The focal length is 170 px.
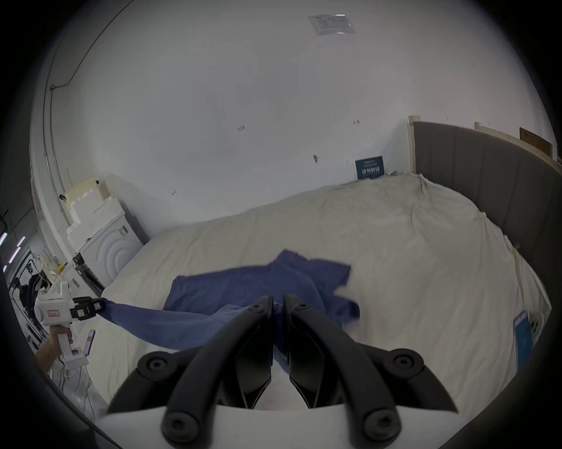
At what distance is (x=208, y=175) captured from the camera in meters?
0.952

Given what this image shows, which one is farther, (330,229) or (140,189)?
(140,189)

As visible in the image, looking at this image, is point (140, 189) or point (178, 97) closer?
point (178, 97)

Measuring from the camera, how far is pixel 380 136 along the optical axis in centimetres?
74.9

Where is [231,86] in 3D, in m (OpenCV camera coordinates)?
(-0.270, -0.749, 0.664)

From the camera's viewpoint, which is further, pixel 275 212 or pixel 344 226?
pixel 275 212

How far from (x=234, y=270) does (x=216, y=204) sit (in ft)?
2.166

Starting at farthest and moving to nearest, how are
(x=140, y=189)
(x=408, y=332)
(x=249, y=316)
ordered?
(x=140, y=189) > (x=408, y=332) > (x=249, y=316)

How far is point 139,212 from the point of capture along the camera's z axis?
1.151 m

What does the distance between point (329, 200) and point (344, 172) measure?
0.279 metres

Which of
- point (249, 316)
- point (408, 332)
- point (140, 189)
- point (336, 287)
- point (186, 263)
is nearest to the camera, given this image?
point (249, 316)

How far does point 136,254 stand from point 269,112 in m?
1.336

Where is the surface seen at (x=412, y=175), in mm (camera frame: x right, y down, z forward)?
(689, -259, 671)

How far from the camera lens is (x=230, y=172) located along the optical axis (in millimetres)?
935

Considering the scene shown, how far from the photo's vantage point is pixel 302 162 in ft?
2.890

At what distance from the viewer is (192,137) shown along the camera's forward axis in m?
0.822

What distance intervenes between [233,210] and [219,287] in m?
0.677

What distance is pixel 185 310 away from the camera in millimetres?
413

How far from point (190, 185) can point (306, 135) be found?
0.800 meters

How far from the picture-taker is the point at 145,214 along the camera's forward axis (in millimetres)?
1152

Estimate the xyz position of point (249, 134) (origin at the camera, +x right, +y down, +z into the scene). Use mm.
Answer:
(-173, -494, 815)

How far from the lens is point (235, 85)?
26.16 inches

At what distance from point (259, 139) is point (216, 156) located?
0.276 meters
